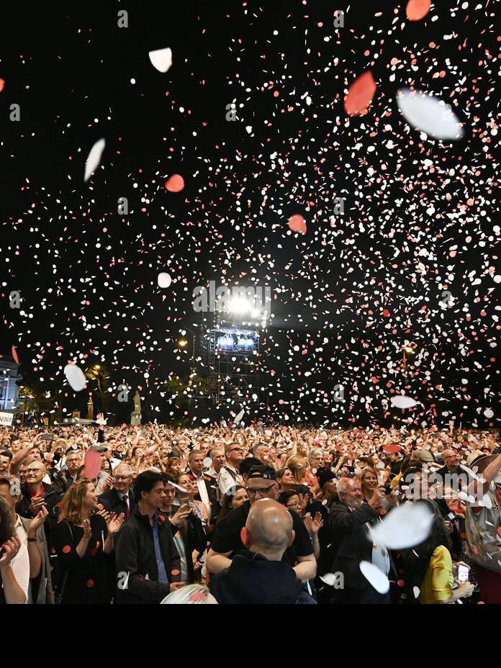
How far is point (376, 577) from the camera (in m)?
4.078
